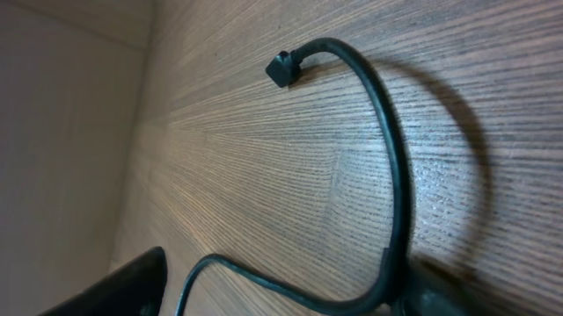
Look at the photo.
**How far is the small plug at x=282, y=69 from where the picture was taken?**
Looks like 16.0 cm.

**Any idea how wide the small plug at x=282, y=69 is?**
The small plug at x=282, y=69: about 1.7 cm.

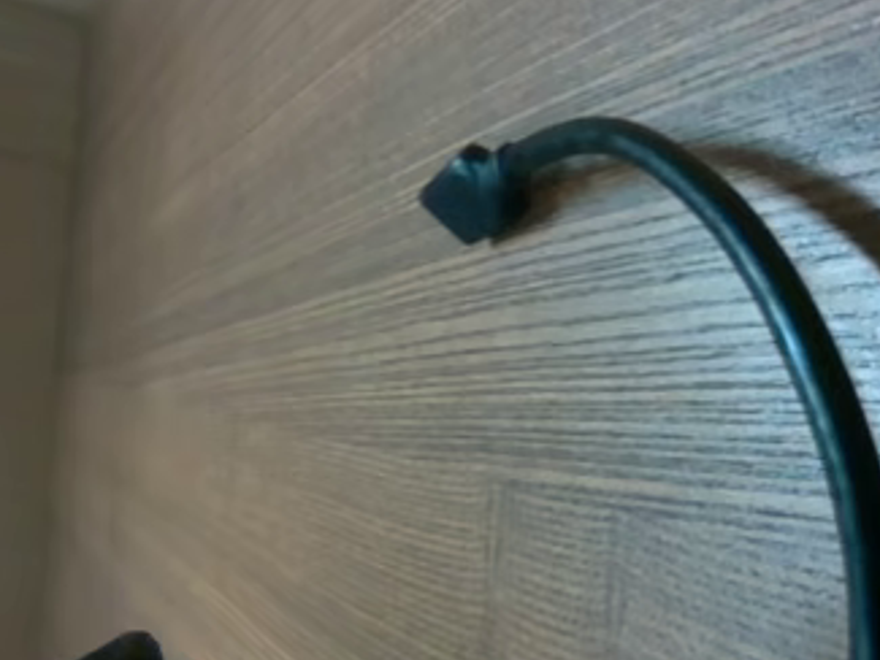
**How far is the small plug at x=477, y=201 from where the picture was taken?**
Looks like 16.8 cm.

